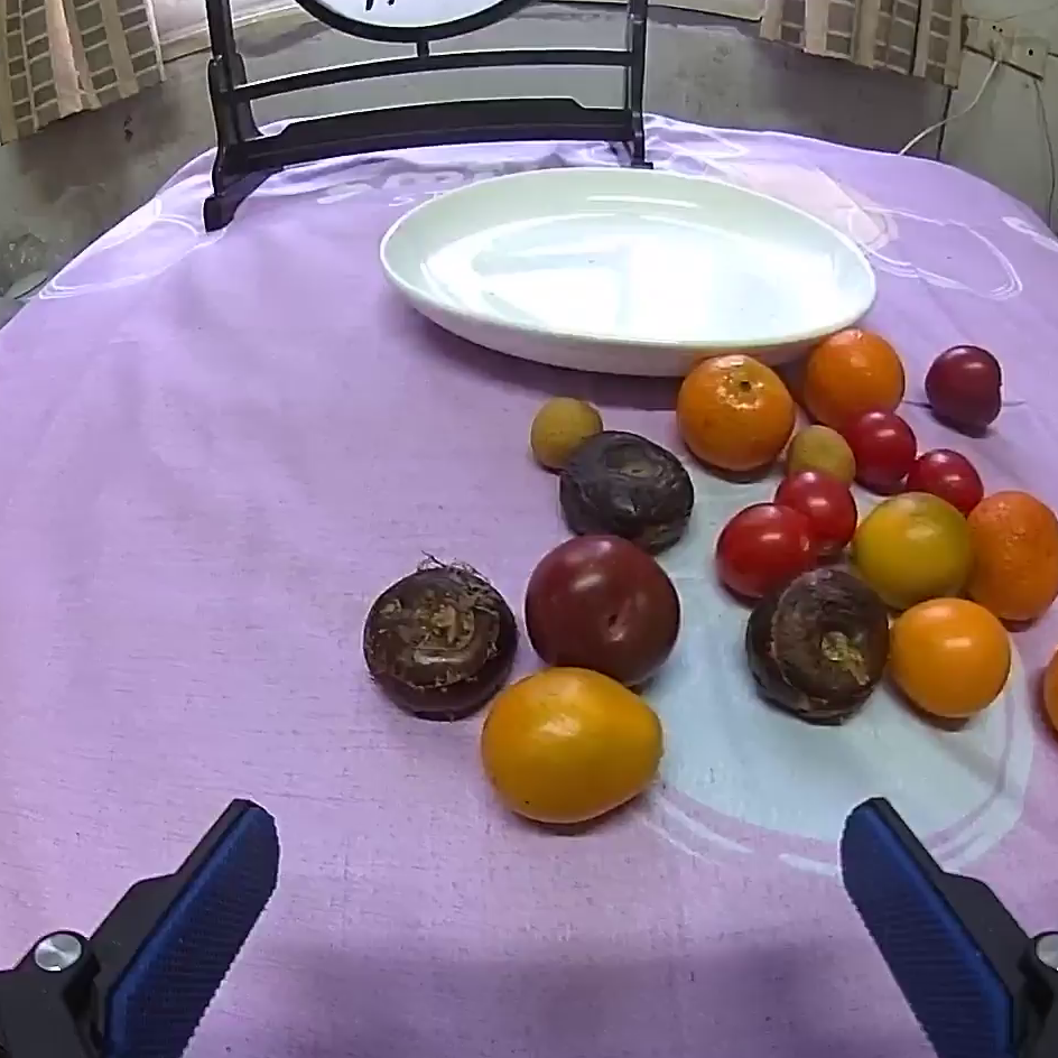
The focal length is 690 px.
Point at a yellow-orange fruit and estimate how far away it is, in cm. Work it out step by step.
Position in the image: (571, 744)
Endpoints: (491, 783), (648, 705)
Size in the image = √((648 - 491)² + (783 - 705)²) = 175 px
Physical size ≈ 3.9 cm
Distance = focal length · physical size / size in the image = 690 · 3.9 / 175 = 15.4 cm
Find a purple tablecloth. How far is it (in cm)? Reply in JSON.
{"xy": [119, 549], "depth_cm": 22.1}
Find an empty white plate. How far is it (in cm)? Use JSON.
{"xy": [625, 265], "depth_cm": 34.8}
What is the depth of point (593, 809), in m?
0.151
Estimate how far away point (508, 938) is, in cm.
14.8
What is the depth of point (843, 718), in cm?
18.4
